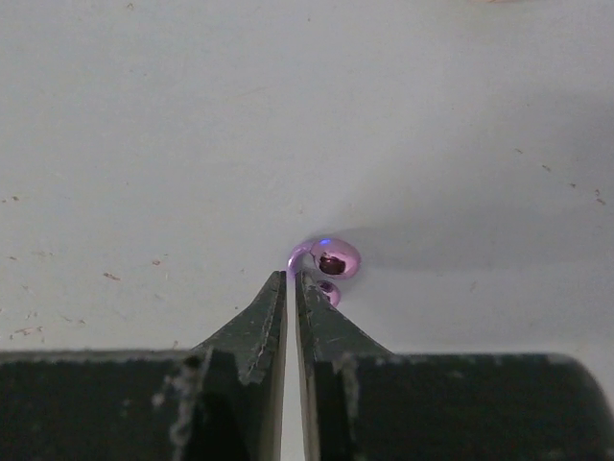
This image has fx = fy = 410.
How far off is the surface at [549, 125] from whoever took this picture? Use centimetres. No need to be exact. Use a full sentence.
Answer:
The camera sees the surface at [549, 125] at a depth of 17 centimetres.
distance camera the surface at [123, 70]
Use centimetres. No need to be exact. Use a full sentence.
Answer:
From where the picture was taken, the surface at [123, 70] is about 14 centimetres away.
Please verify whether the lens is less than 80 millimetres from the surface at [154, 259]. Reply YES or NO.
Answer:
NO
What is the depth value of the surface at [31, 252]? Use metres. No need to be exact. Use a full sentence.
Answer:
Seen from the camera, the surface at [31, 252] lies at a depth of 0.14 metres.
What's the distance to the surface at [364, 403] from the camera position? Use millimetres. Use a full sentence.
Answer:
The surface at [364, 403] appears at a camera distance of 36 millimetres.
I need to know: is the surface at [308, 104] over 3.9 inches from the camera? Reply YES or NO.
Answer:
YES
